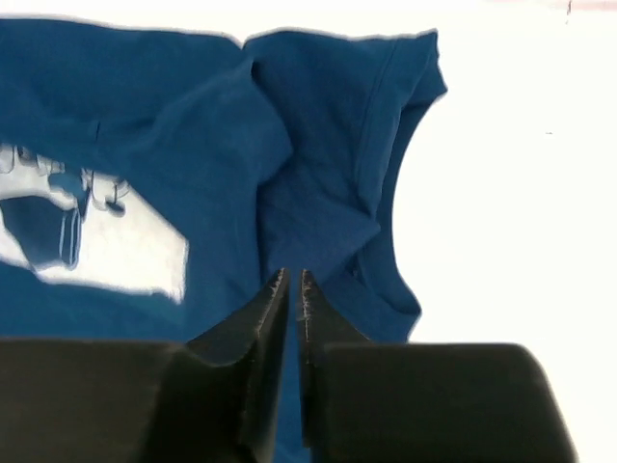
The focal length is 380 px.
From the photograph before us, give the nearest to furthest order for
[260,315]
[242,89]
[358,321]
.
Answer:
[260,315] < [242,89] < [358,321]

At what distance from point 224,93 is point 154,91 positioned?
0.198 feet

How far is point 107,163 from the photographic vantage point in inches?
9.98

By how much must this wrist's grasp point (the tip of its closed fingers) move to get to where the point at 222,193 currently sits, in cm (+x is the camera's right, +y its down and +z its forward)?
(-4.8, -4.4, 8.6)

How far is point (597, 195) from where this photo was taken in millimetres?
229

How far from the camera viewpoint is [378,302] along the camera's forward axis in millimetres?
250

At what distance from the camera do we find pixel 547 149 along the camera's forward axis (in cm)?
23.0

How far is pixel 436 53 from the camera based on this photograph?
22.8 cm

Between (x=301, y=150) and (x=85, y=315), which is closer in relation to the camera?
(x=301, y=150)

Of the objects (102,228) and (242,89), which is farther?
(102,228)

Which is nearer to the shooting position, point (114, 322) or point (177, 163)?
point (177, 163)

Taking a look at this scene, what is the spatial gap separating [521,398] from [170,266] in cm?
27.6

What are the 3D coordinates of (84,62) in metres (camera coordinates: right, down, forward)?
(-0.153, -0.119, 0.254)

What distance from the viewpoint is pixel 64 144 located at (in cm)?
26.2

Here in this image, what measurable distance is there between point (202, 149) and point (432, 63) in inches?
5.87

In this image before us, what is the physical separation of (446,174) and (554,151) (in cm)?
6.5

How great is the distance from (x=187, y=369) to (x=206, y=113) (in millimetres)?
218

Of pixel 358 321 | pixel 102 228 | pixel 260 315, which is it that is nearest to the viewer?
pixel 260 315

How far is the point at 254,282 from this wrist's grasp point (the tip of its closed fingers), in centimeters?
10.1

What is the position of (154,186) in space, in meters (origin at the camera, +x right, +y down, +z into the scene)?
(-0.100, -0.033, 0.245)

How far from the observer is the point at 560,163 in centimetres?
23.0

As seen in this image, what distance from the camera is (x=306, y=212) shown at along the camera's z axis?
0.24 metres

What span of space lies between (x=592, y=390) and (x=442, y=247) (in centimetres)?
13.6

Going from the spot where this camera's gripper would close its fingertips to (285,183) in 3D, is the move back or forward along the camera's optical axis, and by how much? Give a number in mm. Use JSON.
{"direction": "forward", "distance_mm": 97}

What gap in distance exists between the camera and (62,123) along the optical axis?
25.7 cm

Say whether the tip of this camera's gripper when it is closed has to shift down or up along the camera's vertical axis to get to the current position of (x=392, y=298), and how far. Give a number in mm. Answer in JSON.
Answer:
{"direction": "down", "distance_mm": 24}

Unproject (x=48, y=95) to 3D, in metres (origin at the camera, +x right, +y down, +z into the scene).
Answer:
(-0.179, -0.098, 0.257)
